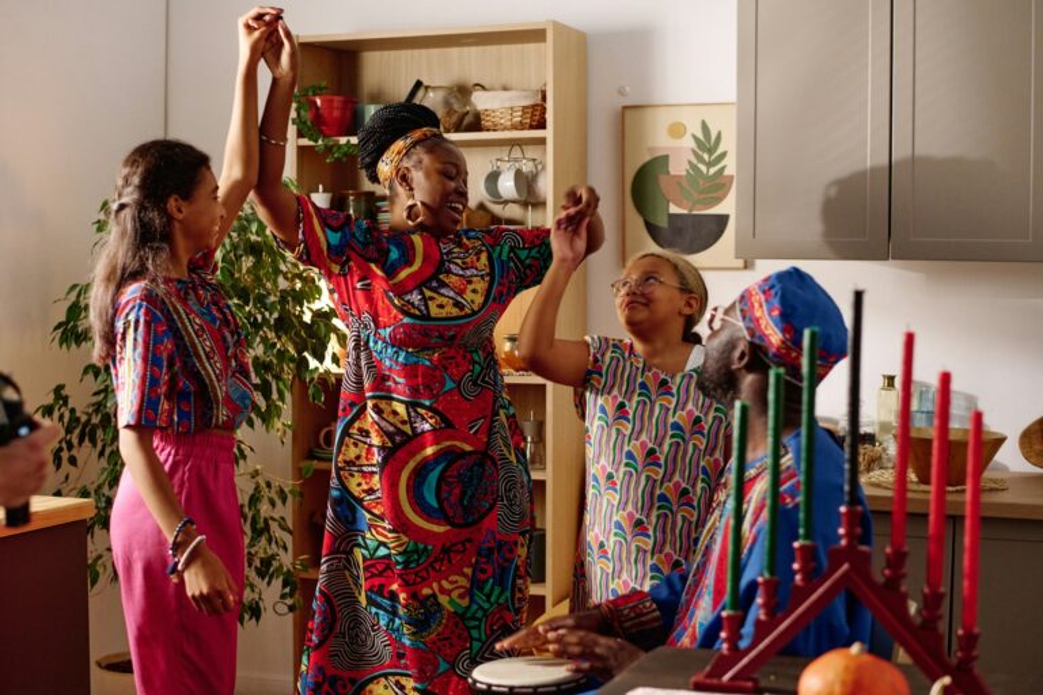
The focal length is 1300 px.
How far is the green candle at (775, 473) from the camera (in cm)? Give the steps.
Opposite edges: (776, 368), (771, 577)
True size ≈ 20.1 cm
Apparent size = √((776 - 771)² + (577 - 368)²) = 209 px
Depth = focal length × true size / apparent size = 1300 × 20.1 / 209 = 125.0 cm
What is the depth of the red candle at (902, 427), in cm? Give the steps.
Opposite edges: (906, 330), (898, 549)
True size ≈ 21.2 cm
Apparent size = √((906 - 898)² + (549 - 330)²) = 219 px
Depth = focal length × true size / apparent size = 1300 × 21.2 / 219 = 125.8 cm
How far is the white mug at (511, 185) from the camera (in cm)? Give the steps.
Opposite edges: (512, 167), (512, 202)
True size ≈ 10.5 cm
Apparent size = 202 - 167 = 35 px
Depth = focal length × true size / apparent size = 1300 × 10.5 / 35 = 390.0 cm
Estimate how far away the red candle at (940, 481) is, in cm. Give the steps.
Opposite edges: (943, 370), (934, 592)
True size ≈ 20.9 cm
Apparent size = √((943 - 934)² + (592 - 370)²) = 222 px
Depth = focal length × true size / apparent size = 1300 × 20.9 / 222 = 122.4 cm
